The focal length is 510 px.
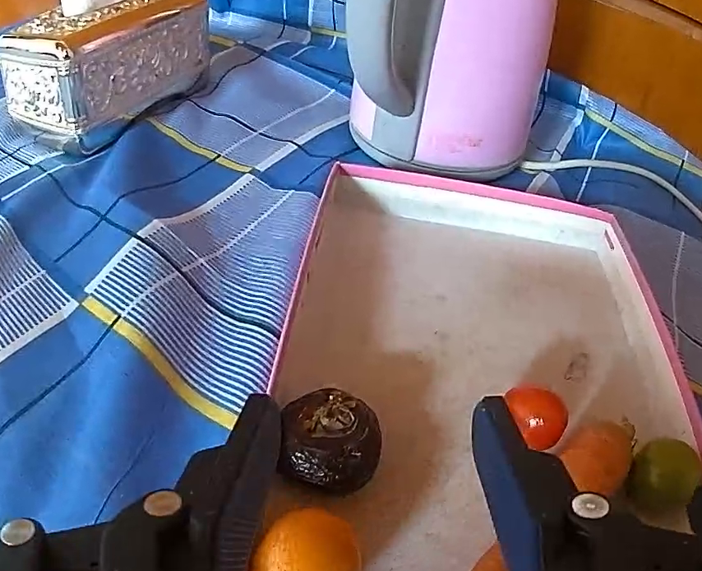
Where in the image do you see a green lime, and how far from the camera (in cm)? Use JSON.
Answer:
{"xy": [665, 475], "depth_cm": 16.8}

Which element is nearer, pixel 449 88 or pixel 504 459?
pixel 504 459

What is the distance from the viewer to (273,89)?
0.438 meters

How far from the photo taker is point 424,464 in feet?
0.641

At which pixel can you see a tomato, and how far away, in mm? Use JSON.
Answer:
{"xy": [536, 416], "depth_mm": 191}

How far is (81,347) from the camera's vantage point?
219 mm

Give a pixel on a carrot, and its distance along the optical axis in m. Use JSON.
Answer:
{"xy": [596, 454], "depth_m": 0.173}

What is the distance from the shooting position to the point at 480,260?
0.292 metres

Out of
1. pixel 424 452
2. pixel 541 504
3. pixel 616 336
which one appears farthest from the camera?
pixel 616 336

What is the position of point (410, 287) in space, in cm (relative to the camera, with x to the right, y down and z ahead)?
(3.2, 0.1, 26.9)

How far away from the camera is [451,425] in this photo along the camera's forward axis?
0.210 m

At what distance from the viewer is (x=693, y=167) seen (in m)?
0.423

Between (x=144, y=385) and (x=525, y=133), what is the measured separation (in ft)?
1.031

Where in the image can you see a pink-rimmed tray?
(303, 296)

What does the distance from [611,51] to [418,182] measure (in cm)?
30.5

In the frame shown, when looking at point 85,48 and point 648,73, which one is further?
point 648,73

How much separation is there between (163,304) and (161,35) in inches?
10.21

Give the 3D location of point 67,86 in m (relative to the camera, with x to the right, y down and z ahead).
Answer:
(-0.208, -0.143, 0.306)

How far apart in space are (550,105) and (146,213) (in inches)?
15.76

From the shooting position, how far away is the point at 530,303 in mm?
271

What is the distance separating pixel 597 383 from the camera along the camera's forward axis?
234 millimetres

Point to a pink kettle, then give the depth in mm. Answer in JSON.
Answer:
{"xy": [451, 4], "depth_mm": 266}

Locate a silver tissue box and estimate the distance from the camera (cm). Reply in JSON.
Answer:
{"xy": [106, 62], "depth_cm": 32.3}
